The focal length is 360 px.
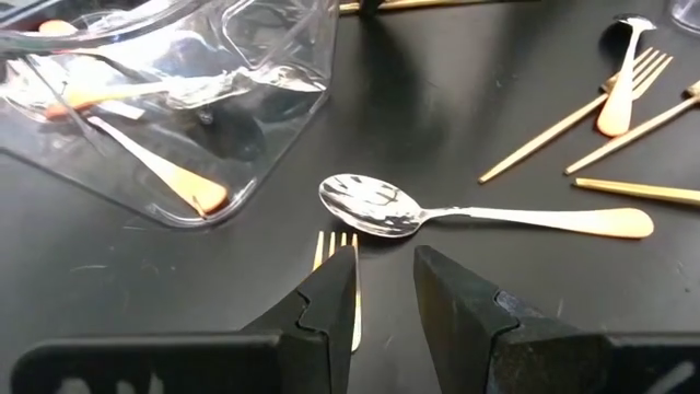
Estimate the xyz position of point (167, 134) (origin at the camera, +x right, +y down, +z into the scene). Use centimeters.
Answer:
(-11.1, -4.0, 21.0)

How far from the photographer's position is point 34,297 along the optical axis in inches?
5.94

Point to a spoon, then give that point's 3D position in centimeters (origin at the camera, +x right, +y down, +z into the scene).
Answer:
(372, 206), at (0.9, 0.3, 16.4)

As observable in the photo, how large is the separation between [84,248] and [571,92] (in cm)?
30.7

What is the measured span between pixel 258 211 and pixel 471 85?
170 mm

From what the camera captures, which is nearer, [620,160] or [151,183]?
[151,183]

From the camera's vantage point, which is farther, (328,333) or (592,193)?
(592,193)

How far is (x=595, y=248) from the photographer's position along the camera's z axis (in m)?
0.172

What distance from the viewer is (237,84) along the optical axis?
0.701ft

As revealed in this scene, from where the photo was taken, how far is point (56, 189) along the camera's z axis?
0.186 m

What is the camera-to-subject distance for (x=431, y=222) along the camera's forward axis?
0.588 feet

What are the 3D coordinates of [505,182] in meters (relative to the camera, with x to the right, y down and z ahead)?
(0.085, -0.010, 0.196)

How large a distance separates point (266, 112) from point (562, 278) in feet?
0.608

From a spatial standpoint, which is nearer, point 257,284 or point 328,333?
point 328,333

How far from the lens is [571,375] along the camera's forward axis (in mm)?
41

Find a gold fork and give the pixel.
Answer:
[357,296]

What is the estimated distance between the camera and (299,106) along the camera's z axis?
0.739 ft

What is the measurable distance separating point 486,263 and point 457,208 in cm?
3.1

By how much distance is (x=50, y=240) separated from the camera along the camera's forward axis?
6.61 inches
